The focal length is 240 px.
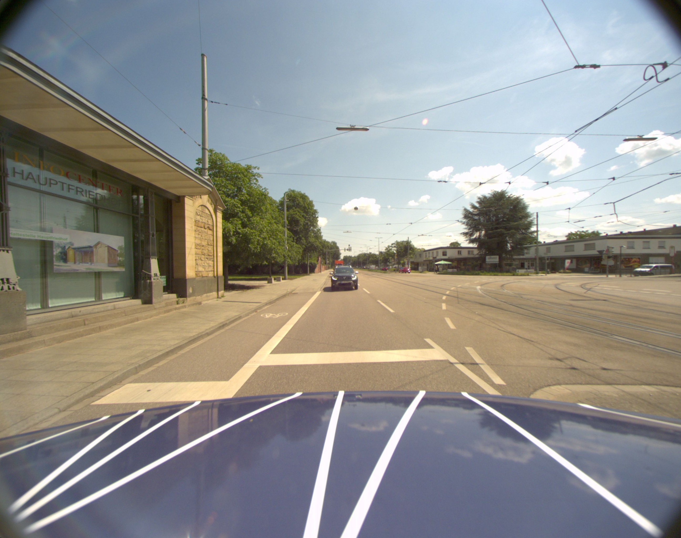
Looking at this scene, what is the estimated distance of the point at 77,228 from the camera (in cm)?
595

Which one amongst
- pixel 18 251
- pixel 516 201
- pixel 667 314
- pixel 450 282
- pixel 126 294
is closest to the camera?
pixel 18 251

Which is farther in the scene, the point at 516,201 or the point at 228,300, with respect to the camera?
the point at 516,201

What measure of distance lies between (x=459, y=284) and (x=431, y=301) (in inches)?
462

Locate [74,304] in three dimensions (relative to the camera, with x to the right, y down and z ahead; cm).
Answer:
(-662, 80, 591)

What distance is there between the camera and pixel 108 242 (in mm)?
6550

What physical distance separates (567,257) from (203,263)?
7253 centimetres

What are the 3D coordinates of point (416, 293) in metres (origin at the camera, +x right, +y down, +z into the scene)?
(4.46, 1.31, 14.36)

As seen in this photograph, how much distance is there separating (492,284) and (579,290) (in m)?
6.08

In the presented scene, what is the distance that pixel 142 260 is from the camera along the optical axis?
7.37 meters

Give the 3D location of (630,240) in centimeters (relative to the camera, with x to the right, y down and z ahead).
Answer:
(5431, -592, 4495)

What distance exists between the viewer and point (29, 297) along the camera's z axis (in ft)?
16.6

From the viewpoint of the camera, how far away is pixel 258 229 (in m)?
15.8

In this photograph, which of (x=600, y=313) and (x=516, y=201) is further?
(x=516, y=201)

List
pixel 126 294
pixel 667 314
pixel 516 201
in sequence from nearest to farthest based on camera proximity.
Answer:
1. pixel 126 294
2. pixel 667 314
3. pixel 516 201

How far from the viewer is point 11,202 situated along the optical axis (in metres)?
4.77

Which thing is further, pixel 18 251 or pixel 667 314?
pixel 667 314

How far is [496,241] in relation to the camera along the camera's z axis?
169 feet

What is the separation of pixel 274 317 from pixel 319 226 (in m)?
36.3

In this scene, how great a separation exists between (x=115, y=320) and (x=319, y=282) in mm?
19151

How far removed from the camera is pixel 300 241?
38340 mm

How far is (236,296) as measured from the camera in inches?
512

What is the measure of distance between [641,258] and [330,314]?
67843 mm
